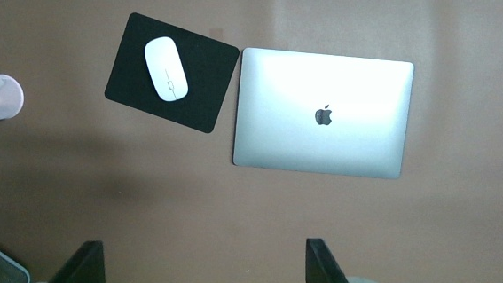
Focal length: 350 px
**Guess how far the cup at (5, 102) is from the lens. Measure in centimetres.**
58.3 centimetres

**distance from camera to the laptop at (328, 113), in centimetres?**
61.2 centimetres

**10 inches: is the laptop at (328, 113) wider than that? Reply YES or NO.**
NO

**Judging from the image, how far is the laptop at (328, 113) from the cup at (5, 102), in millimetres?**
560 millimetres

